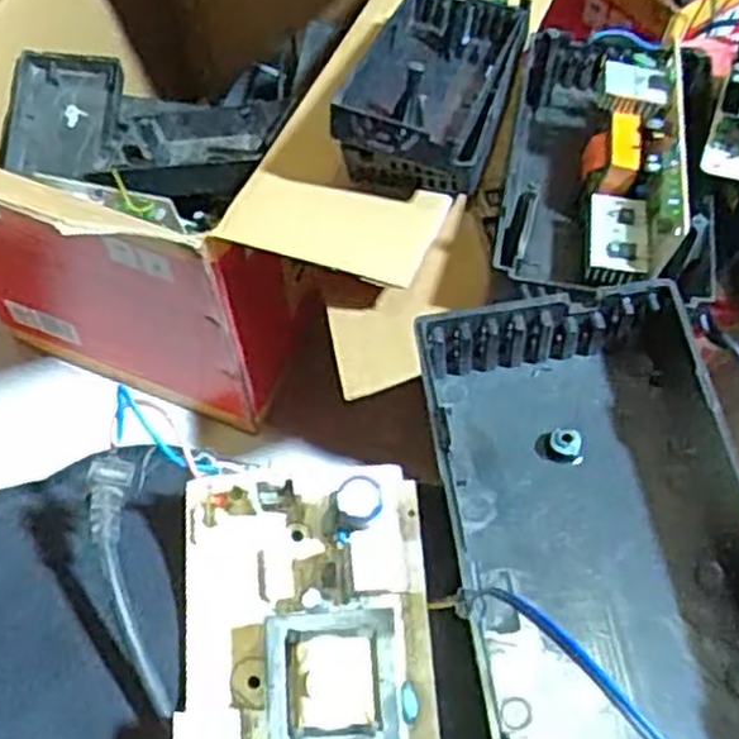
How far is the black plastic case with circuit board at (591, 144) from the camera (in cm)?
58.3
